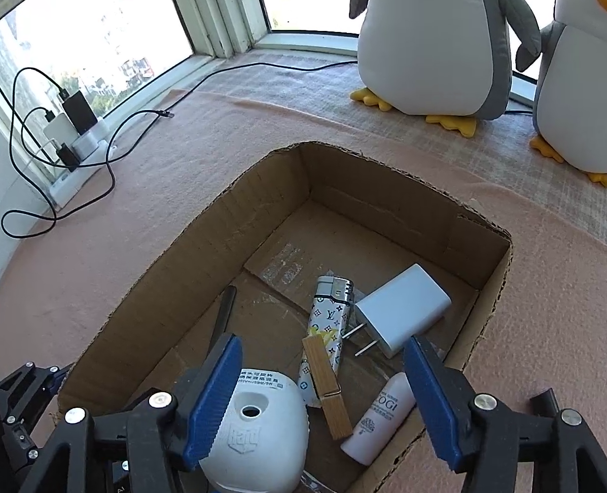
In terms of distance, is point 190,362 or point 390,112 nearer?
point 190,362

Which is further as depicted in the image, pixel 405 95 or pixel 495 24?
pixel 405 95

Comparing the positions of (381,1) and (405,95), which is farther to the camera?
(405,95)

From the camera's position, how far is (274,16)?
0.490 m

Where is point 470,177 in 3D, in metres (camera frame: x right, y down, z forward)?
(0.147, -0.063, 0.246)

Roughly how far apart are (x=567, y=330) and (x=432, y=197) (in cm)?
14.1

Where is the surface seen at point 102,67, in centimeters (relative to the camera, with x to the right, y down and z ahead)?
(-36.4, -32.2, 40.7)

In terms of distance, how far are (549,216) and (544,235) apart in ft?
0.071

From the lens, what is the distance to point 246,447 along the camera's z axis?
0.110 m

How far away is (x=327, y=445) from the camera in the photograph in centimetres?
15.6

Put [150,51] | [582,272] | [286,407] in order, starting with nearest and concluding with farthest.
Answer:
[286,407], [582,272], [150,51]

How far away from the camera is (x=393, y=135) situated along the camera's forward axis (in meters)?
0.298

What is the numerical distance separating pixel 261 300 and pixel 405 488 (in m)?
0.158

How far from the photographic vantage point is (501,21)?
0.636 feet

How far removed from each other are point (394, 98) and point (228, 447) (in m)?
0.340

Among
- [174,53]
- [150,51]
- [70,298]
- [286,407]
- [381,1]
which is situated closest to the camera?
[286,407]

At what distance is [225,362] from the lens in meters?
0.096

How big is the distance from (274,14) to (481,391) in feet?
2.151

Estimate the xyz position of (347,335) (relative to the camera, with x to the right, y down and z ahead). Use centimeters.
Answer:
(2.5, 5.0, 17.2)

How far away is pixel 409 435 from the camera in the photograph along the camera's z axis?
0.365 ft

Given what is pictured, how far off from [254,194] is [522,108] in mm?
342

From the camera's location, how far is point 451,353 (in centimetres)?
15.5

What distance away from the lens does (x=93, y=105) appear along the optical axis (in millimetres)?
429
